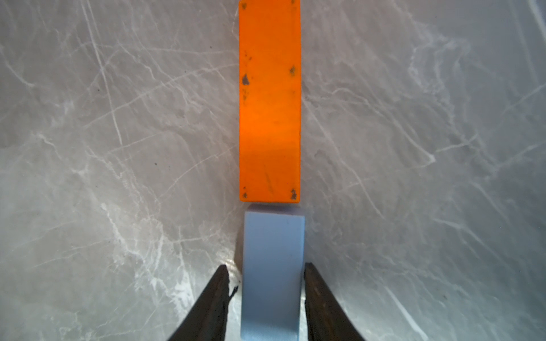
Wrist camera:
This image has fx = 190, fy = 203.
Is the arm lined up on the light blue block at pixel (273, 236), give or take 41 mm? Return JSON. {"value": true}
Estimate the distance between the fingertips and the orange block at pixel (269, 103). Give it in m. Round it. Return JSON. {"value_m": 0.08}
